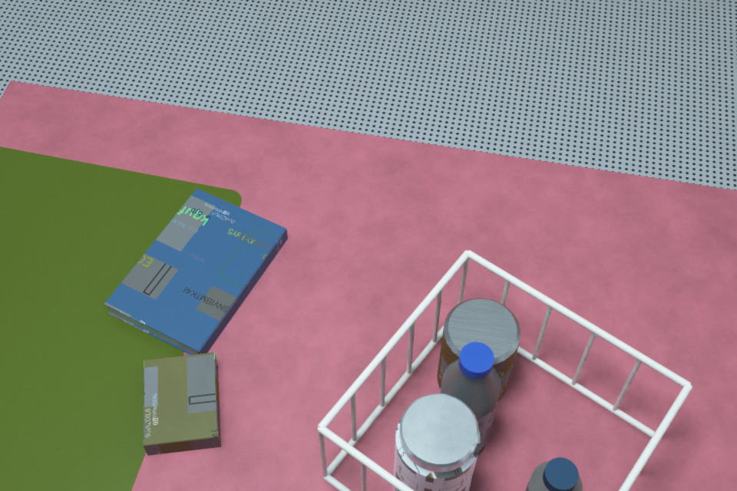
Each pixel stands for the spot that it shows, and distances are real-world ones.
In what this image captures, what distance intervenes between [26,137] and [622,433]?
793mm

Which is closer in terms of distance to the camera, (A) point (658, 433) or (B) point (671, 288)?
(A) point (658, 433)

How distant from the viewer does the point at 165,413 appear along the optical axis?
94.5cm

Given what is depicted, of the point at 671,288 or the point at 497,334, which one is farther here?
the point at 671,288

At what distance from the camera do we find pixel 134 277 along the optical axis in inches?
41.06

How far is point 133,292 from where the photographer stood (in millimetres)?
1032

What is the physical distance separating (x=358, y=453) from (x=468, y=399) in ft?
0.359

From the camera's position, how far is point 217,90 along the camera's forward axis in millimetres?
2340

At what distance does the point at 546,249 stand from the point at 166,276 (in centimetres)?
43.2

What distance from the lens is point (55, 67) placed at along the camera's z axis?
2386mm

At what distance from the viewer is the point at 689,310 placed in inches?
41.10

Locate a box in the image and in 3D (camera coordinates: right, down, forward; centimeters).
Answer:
(181, 403), at (-18.8, 16.0, 95.1)

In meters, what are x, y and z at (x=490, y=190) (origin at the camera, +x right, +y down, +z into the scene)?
(0.147, -0.066, 1.138)

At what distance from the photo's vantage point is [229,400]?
0.982 metres

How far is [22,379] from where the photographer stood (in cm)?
99.5

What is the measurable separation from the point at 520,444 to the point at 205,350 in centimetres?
34.4

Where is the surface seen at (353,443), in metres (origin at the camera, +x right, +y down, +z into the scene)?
(-0.015, 0.198, 0.948)

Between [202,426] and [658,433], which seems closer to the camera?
[658,433]
